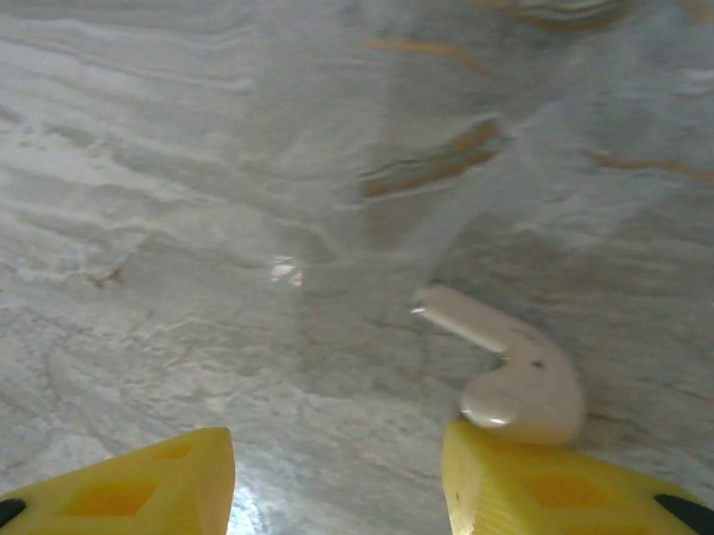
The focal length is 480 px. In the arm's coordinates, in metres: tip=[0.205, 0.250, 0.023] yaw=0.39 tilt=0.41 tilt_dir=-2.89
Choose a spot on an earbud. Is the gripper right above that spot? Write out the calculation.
Earbud: pixel (529, 400)
Going straight down, the gripper lands at: (356, 416)
Offset right in the image ≈ 0.033 m
Offset up in the image ≈ 0.017 m
Image right, in the arm's axes = (cos(yaw), sin(yaw)) = (cos(0.39), sin(0.39)) = (0.925, 0.380)
Image up, in the arm's axes = (-sin(yaw), cos(yaw)) = (-0.380, 0.925)
Move = offset right × image right + offset up × image up = 0.033 × (0.925, 0.380) + 0.017 × (-0.380, 0.925) = (0.024, 0.028) m
Goal = tip + move = (0.205, 0.250) + (0.024, 0.028) = (0.229, 0.278) m
Length of the move = √(0.024² + 0.028²) = 0.037 m
Lined up (within 0.02 m)? 0.037 ≥ 0.02, so no
